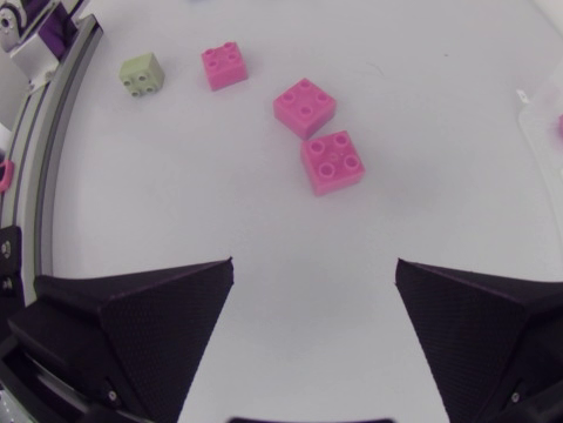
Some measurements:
(1) Taking x as the pixel column, increasing rightward, which object would argmin over x return: the pink duplo brick at pixel [332, 162] or the small green square brick at pixel [142, 74]?
Solution: the small green square brick
(2) Would tapping the small green square brick at pixel [142, 74] from the left move it closer to the middle of the image?
Solution: yes
